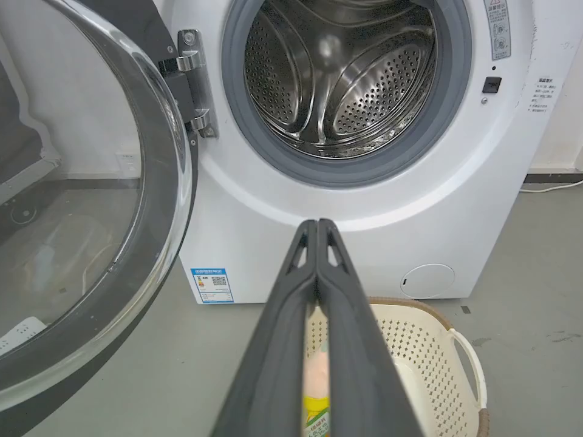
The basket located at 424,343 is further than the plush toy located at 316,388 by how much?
100 mm
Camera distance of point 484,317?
616 mm
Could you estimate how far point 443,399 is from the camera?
446 mm
